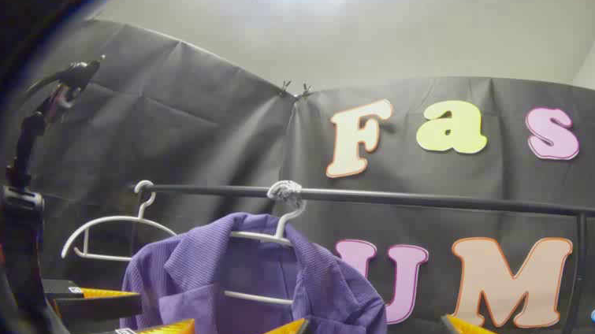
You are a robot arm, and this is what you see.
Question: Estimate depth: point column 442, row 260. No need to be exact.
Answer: 21 in

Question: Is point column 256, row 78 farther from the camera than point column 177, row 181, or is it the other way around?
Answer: point column 256, row 78

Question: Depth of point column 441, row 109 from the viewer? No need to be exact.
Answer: 31 in

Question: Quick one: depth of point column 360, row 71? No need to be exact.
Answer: 47 in

